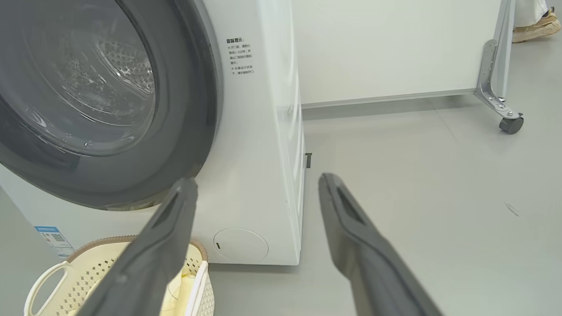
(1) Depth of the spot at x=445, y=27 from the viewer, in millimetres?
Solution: About 926 mm.
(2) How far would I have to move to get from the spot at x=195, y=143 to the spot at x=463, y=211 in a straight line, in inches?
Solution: ~23.6 in
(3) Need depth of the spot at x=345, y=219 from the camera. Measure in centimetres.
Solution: I'd say 8.9 cm.
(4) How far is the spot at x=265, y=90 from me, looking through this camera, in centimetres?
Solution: I'd estimate 39.4 cm.
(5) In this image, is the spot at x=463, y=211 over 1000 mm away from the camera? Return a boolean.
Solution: False
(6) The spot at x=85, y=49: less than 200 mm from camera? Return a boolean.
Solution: False
